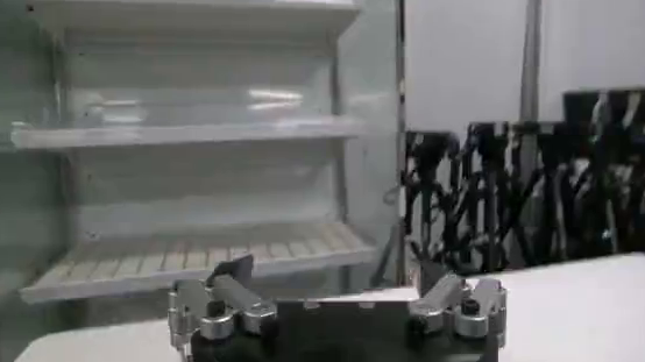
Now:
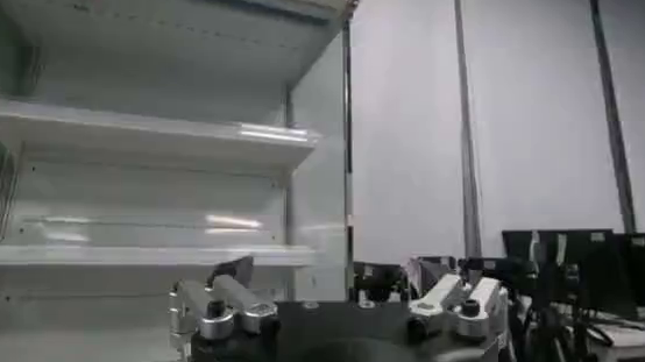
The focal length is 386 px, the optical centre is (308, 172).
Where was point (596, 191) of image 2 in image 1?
out of view
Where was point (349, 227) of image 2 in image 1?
[401, 95]
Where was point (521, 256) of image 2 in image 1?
[582, 120]
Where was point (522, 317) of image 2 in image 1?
[573, 180]
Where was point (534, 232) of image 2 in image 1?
[602, 92]
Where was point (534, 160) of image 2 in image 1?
[618, 6]
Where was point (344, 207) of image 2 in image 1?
[395, 75]
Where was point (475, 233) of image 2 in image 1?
[533, 96]
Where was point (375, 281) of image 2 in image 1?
[427, 146]
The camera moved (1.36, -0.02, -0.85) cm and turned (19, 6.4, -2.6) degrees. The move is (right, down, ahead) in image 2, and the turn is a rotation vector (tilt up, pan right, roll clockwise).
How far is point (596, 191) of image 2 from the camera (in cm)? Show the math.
Same point in image 1: out of view, so can't triangulate
Depth ≈ 238.7 cm
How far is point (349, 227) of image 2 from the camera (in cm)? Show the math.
Same point in image 1: (401, 95)
Lens distortion: small
Without the rotation = (401, 95) rotated by (-19, -6.4, 2.6) degrees = (356, 228)
Shift in x = 356 − 349 = 7 px, too small to triangulate
Depth ≈ 98.5 cm
